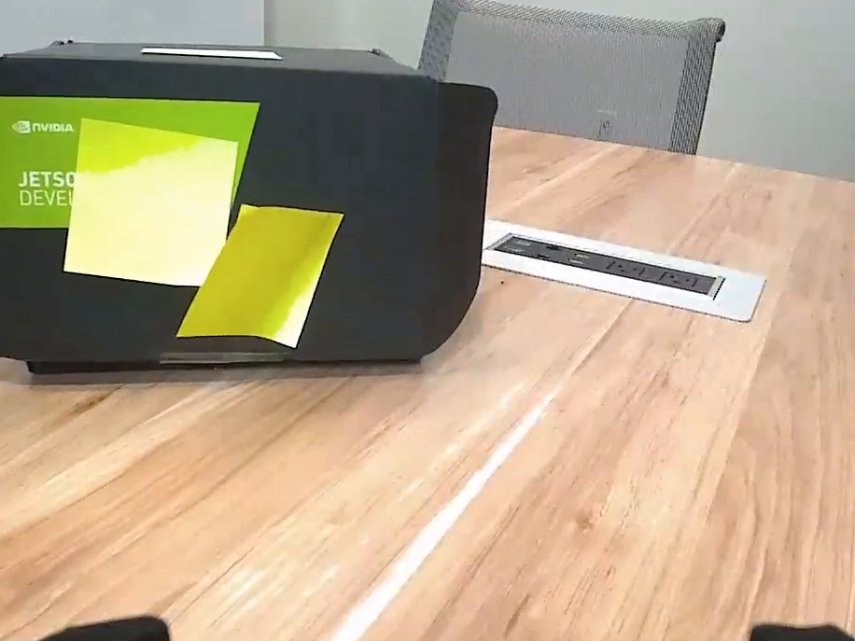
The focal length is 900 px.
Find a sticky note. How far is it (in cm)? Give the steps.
Location: (256, 291)
Endpoints: (239, 335), (283, 207)
Size in pixels = √((283 - 239)² + (335 - 207)²) = 135 px
Real size ≈ 7.1 cm
Depth = focal length · real size / size in pixels = 900 · 7.1 / 135 = 47.3 cm
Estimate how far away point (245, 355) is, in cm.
49.1
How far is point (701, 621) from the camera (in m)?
0.343
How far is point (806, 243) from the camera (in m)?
0.848
